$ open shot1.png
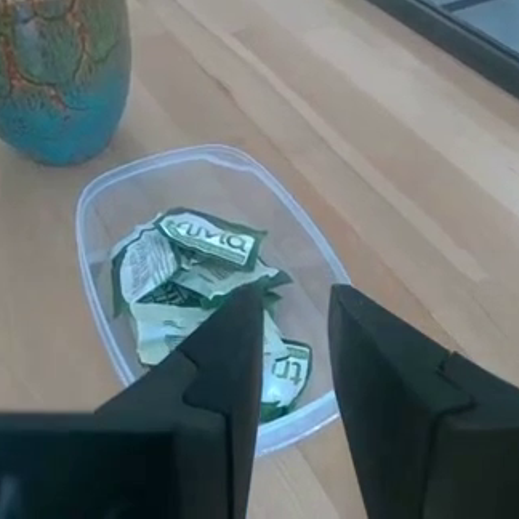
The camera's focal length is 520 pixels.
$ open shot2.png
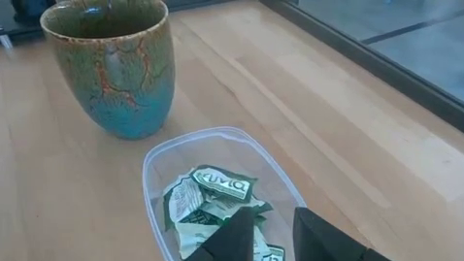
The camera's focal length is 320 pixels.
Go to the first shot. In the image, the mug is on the left.
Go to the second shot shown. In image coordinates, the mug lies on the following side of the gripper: left.
